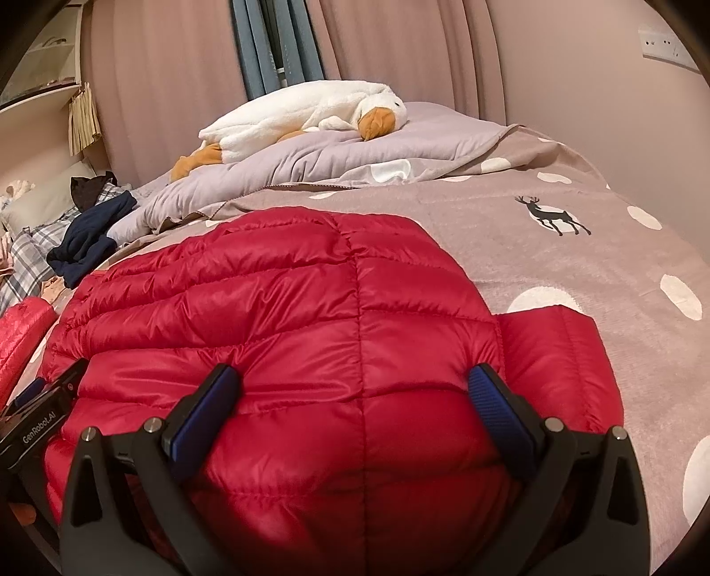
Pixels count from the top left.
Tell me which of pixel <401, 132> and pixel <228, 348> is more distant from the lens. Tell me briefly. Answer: Pixel <401, 132>, by depth.
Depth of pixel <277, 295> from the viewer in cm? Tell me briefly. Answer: Maybe 10.9 cm.
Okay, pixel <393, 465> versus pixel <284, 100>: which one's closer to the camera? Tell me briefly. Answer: I'd say pixel <393, 465>.
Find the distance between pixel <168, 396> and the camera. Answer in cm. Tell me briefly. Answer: About 9.0 cm.
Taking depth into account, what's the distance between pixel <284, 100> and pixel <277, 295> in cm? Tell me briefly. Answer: Best guess: 67.7 cm.
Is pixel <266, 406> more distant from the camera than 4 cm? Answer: Yes
